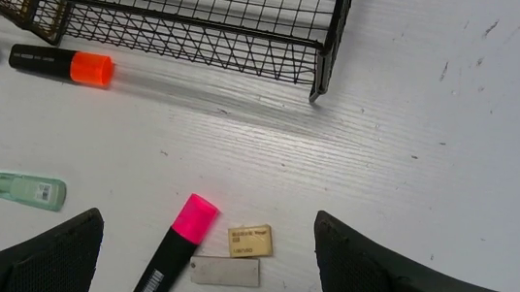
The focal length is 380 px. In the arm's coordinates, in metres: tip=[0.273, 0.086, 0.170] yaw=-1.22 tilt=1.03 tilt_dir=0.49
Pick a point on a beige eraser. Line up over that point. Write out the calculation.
Beige eraser: at (251, 240)
Where the gripper would land: (259, 221)
Offset right in the image ≈ -0.004 m
Offset up in the image ≈ -0.014 m
Image right, in the arm's axes = (cos(yaw), sin(yaw)) = (cos(-1.22), sin(-1.22)) = (0.344, -0.939)
Image up, in the arm's axes = (-sin(yaw), cos(yaw)) = (0.939, 0.344)
Move = offset right × image right + offset up × image up = -0.004 × (0.344, -0.939) + (-0.014) × (0.939, 0.344) = (-0.015, -0.001) m
Target = tip + move = (0.273, 0.086) + (-0.015, -0.001) = (0.258, 0.085) m
Distance to move = √((-0.015)² + (-0.001)²) = 0.015 m
Lined up before the move (within 0.02 m)? 0.015 < 0.02, so yes
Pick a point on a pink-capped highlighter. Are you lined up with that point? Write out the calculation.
Pink-capped highlighter: at (173, 252)
Where the gripper would land: (259, 221)
Offset right in the image ≈ -0.067 m
Offset up in the image ≈ -0.026 m
Image right, in the arm's axes = (cos(yaw), sin(yaw)) = (cos(-1.22), sin(-1.22)) = (0.344, -0.939)
Image up, in the arm's axes = (-sin(yaw), cos(yaw)) = (0.939, 0.344)
Move = offset right × image right + offset up × image up = -0.067 × (0.344, -0.939) + (-0.026) × (0.939, 0.344) = (-0.047, 0.054) m
Target = tip + move = (0.273, 0.086) + (-0.047, 0.054) = (0.226, 0.140) m
Distance to move = √((-0.047)² + 0.054²) = 0.072 m
Lined up (within 0.02 m)? 0.072 ≥ 0.02, so no
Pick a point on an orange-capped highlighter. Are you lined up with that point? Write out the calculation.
Orange-capped highlighter: at (61, 65)
Where the gripper would land: (259, 221)
Offset right in the image ≈ -0.176 m
Offset up in the image ≈ 0.137 m
Image right, in the arm's axes = (cos(yaw), sin(yaw)) = (cos(-1.22), sin(-1.22)) = (0.344, -0.939)
Image up, in the arm's axes = (-sin(yaw), cos(yaw)) = (0.939, 0.344)
Move = offset right × image right + offset up × image up = -0.176 × (0.344, -0.939) + 0.137 × (0.939, 0.344) = (0.068, 0.212) m
Target = tip + move = (0.273, 0.086) + (0.068, 0.212) = (0.341, 0.298) m
Distance to move = √(0.068² + 0.212²) = 0.223 m
Lined up (within 0.02 m)? 0.223 ≥ 0.02, so no
